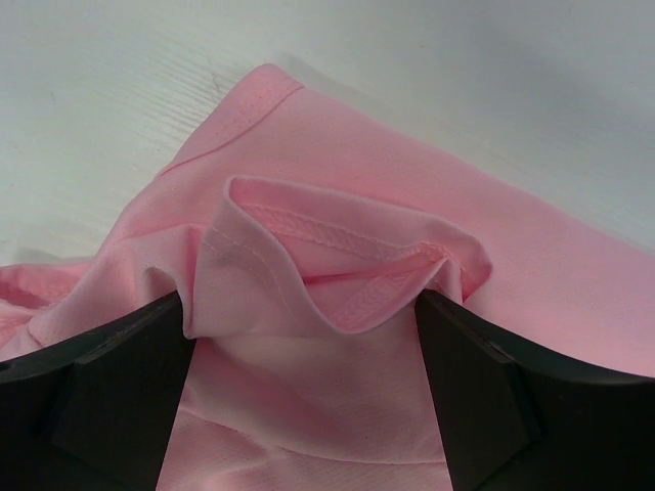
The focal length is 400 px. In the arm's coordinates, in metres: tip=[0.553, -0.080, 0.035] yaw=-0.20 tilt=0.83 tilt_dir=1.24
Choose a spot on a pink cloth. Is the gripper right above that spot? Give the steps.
Pink cloth: at (299, 222)
Going straight down, the gripper lands at: (308, 297)
Offset right in the picture ≈ -0.005 m
Offset up in the picture ≈ 0.028 m
Picture right, in the arm's axes = (cos(yaw), sin(yaw)) = (cos(-0.20), sin(-0.20)) = (0.980, -0.199)
Picture up, in the arm's axes = (-sin(yaw), cos(yaw)) = (0.199, 0.980)
Move = offset right × picture right + offset up × picture up = -0.005 × (0.980, -0.199) + 0.028 × (0.199, 0.980) = (0.001, 0.028) m
Goal = tip + move = (0.553, -0.080) + (0.001, 0.028) = (0.554, -0.052) m
Length of the move = √(0.001² + 0.028²) = 0.028 m
Lined up (within 0.02 m)? 0.028 ≥ 0.02, so no
